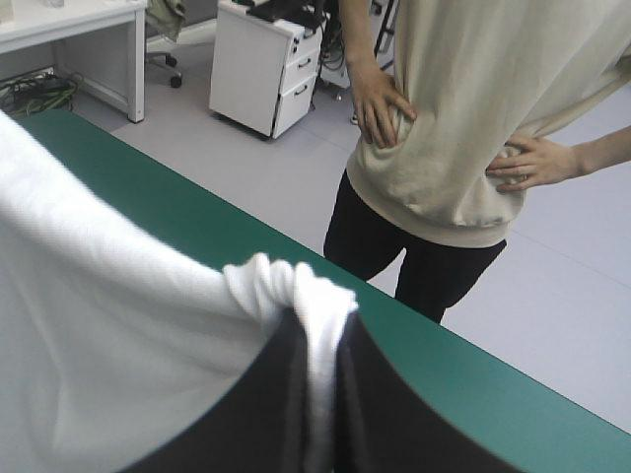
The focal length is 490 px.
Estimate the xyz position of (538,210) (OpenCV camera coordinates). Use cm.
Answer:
(116.5, -1.7, 254.7)

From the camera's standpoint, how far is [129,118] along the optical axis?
243.7cm

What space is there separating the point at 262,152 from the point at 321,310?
2.406m

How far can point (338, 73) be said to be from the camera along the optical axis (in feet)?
10.098

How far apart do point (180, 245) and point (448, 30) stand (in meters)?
0.533

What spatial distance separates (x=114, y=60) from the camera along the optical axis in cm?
232.5

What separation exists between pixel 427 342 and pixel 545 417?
18.6 centimetres

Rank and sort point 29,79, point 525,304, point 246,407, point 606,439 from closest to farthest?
1. point 246,407
2. point 606,439
3. point 525,304
4. point 29,79

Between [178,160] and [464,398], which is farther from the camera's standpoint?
[178,160]

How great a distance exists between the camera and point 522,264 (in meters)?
2.166

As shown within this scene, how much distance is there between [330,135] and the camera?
9.077ft

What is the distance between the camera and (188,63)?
302.7 cm

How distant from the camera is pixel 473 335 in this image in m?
1.784

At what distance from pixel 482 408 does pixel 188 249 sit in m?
0.497

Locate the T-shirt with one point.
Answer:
[118,335]

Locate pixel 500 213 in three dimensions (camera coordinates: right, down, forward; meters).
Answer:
(0.344, 0.000, 0.906)

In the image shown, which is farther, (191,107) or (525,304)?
(191,107)

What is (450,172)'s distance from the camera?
85.6cm
